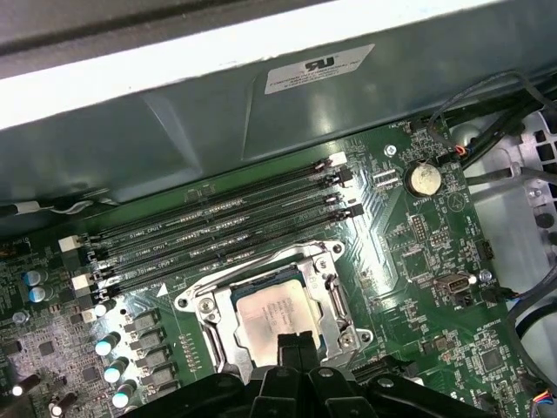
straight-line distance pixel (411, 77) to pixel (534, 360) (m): 0.219
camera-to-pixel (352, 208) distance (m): 0.195
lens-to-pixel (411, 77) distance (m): 0.135
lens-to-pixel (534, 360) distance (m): 0.232
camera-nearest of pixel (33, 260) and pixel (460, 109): pixel (33, 260)
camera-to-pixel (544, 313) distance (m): 0.229
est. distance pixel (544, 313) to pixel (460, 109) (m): 0.149
